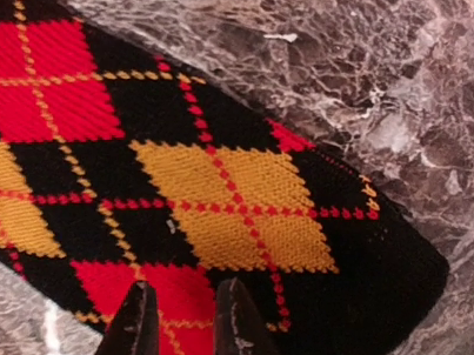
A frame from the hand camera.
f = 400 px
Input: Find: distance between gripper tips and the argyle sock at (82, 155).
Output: 4.8 cm.
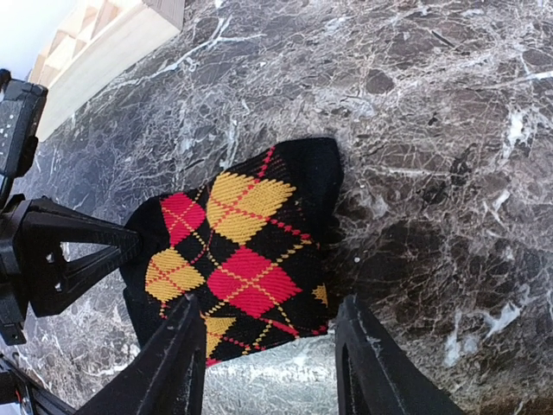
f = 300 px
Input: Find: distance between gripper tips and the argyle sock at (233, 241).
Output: 6.5 cm.
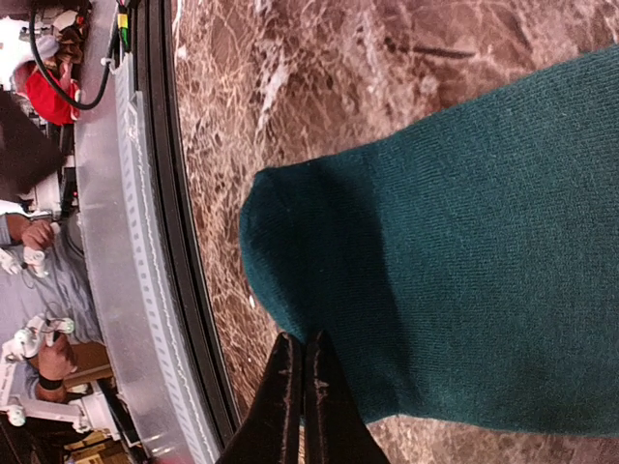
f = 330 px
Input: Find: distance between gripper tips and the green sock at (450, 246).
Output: 4.4 cm.
